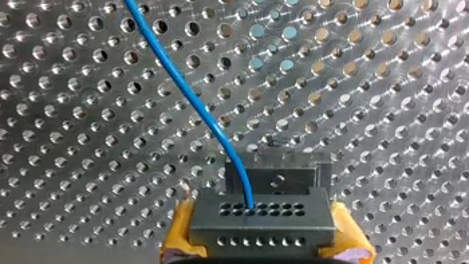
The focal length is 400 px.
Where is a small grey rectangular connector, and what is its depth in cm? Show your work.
Location: (283, 229)
Edge pixels: (190, 223), (332, 221)
Apparent size = sqrt((332 - 190)^2 + (223 - 221)^2) = 142 px
Physical size ≈ 4.1 cm
Distance = focal length * physical size / apparent size = 400 * 4.1 / 142 = 11.5 cm
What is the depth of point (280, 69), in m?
0.26
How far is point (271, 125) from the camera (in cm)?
27.8
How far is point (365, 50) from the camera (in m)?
0.25
